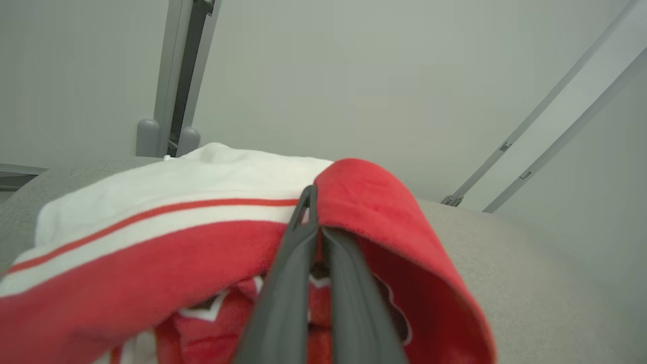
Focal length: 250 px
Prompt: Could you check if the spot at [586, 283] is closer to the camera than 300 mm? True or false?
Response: False

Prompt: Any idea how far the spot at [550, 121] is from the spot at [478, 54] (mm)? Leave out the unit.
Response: 324

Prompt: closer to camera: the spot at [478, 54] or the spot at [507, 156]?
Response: spot at [478, 54]

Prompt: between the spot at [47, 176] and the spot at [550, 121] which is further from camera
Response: spot at [550, 121]

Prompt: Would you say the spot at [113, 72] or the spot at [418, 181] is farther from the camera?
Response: spot at [418, 181]

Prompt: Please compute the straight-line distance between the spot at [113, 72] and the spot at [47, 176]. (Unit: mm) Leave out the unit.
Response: 281

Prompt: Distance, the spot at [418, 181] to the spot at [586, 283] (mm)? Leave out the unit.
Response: 536

